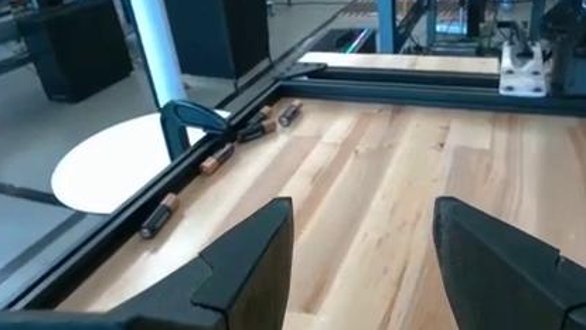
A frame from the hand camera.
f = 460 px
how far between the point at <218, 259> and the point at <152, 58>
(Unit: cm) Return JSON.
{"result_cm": 239}
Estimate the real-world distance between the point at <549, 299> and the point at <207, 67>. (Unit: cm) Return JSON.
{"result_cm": 325}
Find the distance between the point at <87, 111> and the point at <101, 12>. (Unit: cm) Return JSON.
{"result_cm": 75}
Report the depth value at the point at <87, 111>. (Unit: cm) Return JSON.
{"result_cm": 309}
